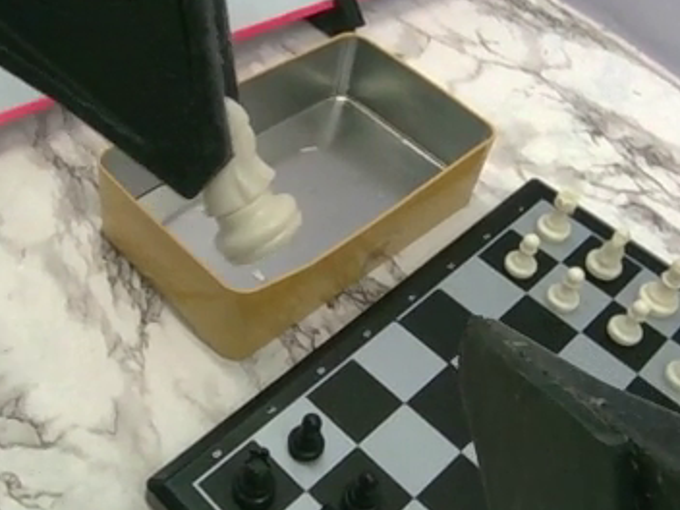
Is the gold-sided tin at [298, 176] less than 95 cm from the camera? Return a boolean.
true
What's the range from the camera to the point at [352, 199]? Give it in centimeters. Number only.
48.1
The point at [190, 491] is less than 80 cm from camera, true? Return a boolean.
true
Depth-wise, which is further back, the point at [317, 62] or the point at [124, 327]?
point at [317, 62]
Of the point at [431, 4] and the point at [111, 138], which is a longer way from the camera?
point at [431, 4]
Depth of the point at [422, 37] from the viewer? Give it in centimeters. Number only.
60.2
I need the actual distance from the gold-sided tin at [298, 176] to the point at [352, 199], not the on-screen one. Give it in centimeters. Number only.
3.4
